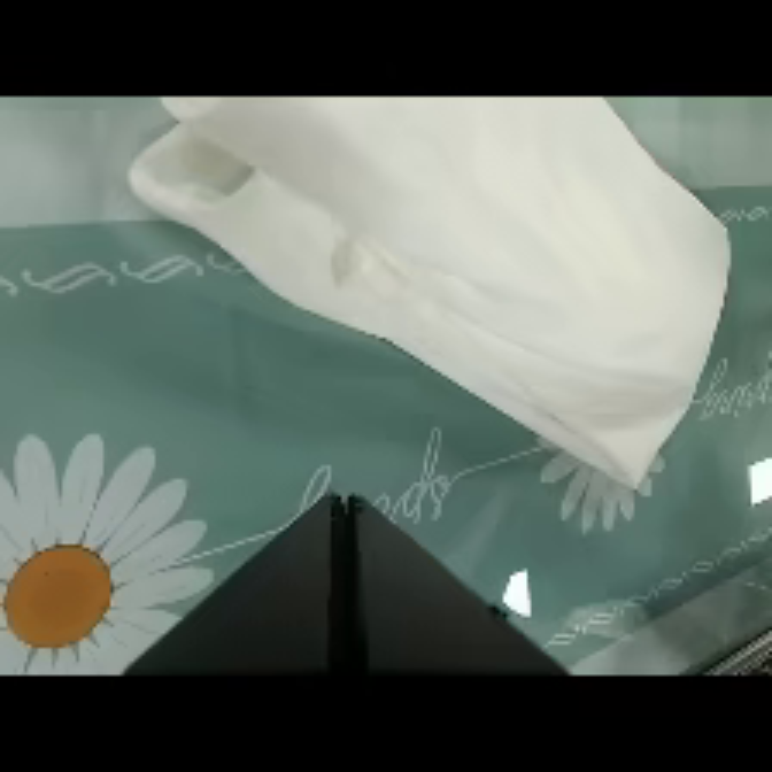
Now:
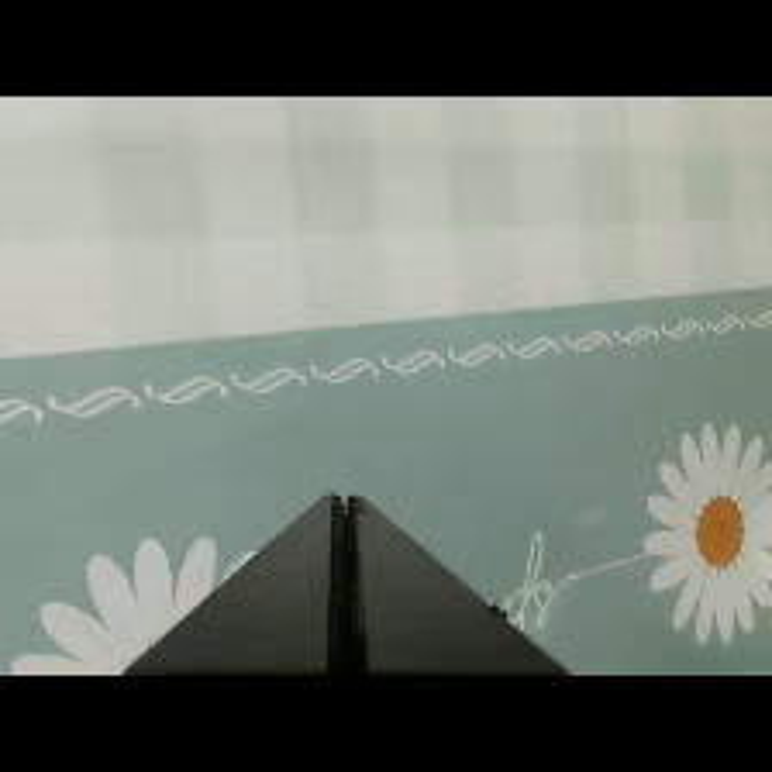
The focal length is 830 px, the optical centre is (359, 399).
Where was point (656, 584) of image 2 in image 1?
[547, 476]
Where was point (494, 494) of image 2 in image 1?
[393, 390]
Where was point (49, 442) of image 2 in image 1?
out of view
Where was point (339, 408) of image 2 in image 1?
[235, 300]
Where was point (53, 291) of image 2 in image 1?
out of view
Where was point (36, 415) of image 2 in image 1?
out of view
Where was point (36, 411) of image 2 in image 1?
out of view
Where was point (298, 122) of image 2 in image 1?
out of view
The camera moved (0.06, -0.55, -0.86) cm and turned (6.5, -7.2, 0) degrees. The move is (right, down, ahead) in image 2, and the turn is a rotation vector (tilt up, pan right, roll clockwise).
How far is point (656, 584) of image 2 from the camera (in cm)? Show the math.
In image 1: (547, 476)
Lens distortion: small
Corrected for the turn = (547, 476) rotated by (-6.5, 7.2, 0) degrees = (665, 577)
Disparity in x = 665 − 656 = 9 px, too small to triangulate
Depth ≈ 43.2 cm
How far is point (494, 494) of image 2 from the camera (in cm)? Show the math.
In image 1: (393, 390)
Lens distortion: small
Corrected for the turn = (393, 390) rotated by (-6.5, 7.2, 0) degrees = (499, 485)
Disparity in y = 485 − 494 = -9 px, too small to triangulate
Depth ≈ 38.5 cm
